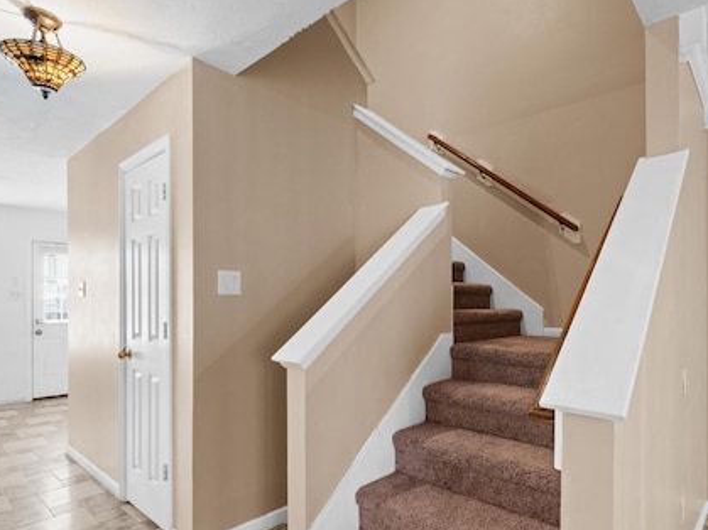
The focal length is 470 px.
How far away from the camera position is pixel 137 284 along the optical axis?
9.77 ft

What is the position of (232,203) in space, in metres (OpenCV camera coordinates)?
(-0.64, -0.32, 2.57)

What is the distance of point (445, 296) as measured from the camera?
277 centimetres

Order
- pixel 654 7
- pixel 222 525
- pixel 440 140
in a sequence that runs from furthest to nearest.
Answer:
pixel 440 140
pixel 222 525
pixel 654 7

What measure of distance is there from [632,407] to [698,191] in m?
1.84

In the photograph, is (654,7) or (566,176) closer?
(654,7)

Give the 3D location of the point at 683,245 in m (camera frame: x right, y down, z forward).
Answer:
(1.44, -0.08, 1.97)

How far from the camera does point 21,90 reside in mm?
2865

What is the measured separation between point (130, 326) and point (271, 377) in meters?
1.03

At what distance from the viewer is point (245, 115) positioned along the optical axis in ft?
8.76

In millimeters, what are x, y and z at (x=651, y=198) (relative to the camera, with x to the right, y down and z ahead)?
(1115, -247, 1711)

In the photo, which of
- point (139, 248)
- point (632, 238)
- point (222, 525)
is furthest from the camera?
point (139, 248)

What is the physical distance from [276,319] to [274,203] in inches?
26.4

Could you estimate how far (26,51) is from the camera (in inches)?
77.5

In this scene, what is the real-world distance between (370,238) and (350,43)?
1290 mm

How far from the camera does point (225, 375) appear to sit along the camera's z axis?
98.6 inches

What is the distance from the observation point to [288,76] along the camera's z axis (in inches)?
113

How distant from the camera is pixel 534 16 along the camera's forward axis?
3774 mm

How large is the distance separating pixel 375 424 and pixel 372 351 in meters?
0.36

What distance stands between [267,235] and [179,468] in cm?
134

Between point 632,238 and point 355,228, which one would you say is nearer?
point 632,238

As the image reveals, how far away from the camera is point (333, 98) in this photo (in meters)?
3.10

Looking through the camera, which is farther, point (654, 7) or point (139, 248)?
point (139, 248)
